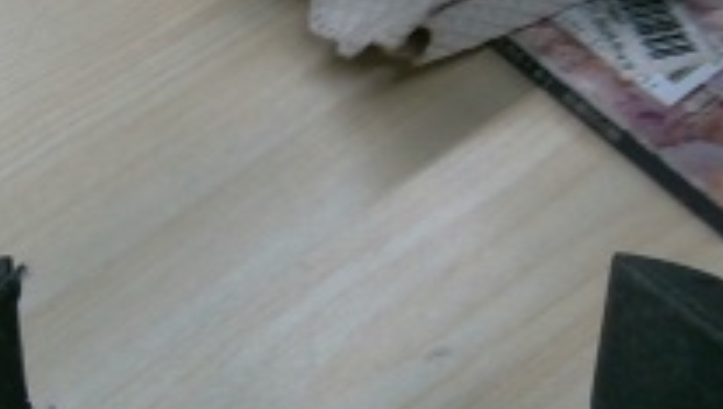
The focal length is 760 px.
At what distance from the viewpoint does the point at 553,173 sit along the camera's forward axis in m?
0.149

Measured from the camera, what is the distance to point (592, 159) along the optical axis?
5.93 inches

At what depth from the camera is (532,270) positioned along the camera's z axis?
13.8 centimetres

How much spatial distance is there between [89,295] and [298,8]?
78 mm

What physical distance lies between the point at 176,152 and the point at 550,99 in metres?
0.074

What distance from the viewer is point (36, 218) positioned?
0.139 m

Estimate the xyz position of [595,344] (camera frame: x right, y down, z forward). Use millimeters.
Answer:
(38, 23, 132)

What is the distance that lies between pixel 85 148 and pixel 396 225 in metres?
0.064

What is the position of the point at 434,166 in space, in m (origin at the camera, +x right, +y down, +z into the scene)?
(0.013, -0.007, 0.149)

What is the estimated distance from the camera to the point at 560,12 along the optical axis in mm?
160

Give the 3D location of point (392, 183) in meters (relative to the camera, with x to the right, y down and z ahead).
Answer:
(0.005, -0.004, 0.146)

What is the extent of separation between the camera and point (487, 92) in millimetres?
158

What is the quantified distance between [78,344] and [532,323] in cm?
7.8

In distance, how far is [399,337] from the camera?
0.428 ft

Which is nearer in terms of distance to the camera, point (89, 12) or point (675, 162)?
point (675, 162)

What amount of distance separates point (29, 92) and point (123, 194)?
0.035 m

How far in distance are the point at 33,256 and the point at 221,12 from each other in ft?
0.225

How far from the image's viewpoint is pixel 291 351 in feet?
0.420

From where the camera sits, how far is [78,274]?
13.4 centimetres
